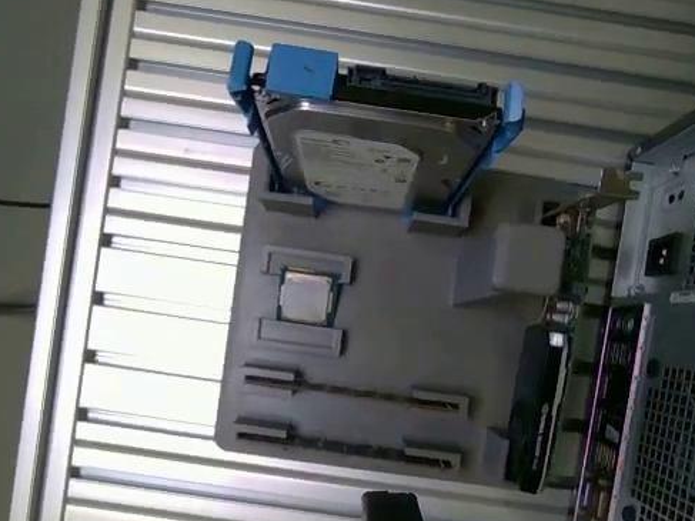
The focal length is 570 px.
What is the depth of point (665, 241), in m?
0.34
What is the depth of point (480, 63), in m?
0.38
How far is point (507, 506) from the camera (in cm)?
38.0
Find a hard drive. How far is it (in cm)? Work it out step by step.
Location: (370, 137)
Opposite edges: (246, 119), (493, 160)
Size in the image = √((493 − 246)² + (160 − 119)²) = 250 px
Real size ≈ 11.1 cm
Depth = focal length × real size ÷ size in the image = 570 × 11.1 ÷ 250 = 25.3 cm
